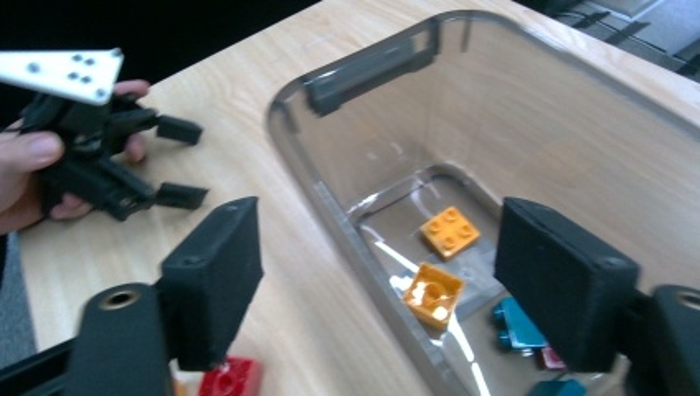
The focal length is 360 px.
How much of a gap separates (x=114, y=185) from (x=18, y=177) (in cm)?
6.2

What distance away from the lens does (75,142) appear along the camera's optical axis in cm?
26.1

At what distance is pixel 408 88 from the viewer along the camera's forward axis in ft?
0.82

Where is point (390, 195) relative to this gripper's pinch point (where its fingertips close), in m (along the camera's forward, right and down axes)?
(0.196, 0.027, -0.008)

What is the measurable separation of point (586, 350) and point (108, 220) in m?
0.37

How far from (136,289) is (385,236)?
23.3cm

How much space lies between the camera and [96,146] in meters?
0.27

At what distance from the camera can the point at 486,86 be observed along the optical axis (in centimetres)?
24.9

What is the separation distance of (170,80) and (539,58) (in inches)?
15.88

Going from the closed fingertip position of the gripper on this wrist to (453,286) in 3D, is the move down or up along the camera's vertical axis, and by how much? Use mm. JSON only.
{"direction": "down", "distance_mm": 53}

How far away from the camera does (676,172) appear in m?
0.17

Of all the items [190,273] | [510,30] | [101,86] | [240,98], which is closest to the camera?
[190,273]

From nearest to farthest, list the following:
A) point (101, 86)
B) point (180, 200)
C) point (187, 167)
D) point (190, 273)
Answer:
point (190, 273) < point (101, 86) < point (180, 200) < point (187, 167)

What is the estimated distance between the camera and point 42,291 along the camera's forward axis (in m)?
0.30

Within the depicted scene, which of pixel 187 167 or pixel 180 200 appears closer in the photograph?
pixel 180 200

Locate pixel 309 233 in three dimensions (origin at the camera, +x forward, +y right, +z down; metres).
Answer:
(0.298, -0.033, 0.030)

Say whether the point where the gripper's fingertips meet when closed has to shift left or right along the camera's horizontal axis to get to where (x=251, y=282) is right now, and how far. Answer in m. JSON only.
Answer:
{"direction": "left", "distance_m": 0.033}

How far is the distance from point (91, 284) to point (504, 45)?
36.0cm

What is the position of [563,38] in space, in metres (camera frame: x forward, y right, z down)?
(0.399, 0.241, -0.178)

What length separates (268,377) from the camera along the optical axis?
24.3 centimetres

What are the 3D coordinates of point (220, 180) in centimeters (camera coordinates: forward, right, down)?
(34.0, -12.2, -1.6)

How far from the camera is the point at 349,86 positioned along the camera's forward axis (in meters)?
0.22

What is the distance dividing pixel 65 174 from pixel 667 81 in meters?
0.53

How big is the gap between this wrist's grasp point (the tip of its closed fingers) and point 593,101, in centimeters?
15.6

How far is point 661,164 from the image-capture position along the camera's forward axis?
0.18 meters

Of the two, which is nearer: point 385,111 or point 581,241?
point 581,241

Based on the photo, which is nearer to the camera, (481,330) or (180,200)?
(481,330)
